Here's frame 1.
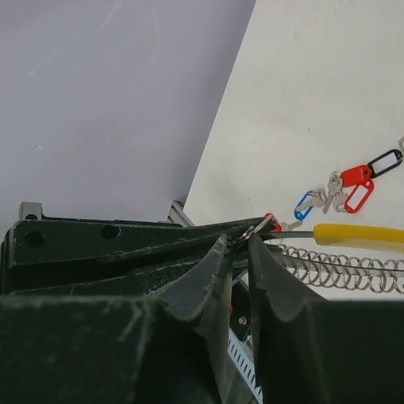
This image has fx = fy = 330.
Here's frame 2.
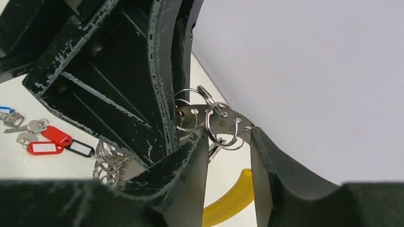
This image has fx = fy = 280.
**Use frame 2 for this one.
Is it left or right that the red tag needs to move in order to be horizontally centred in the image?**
right

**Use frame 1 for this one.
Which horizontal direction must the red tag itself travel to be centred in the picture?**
left

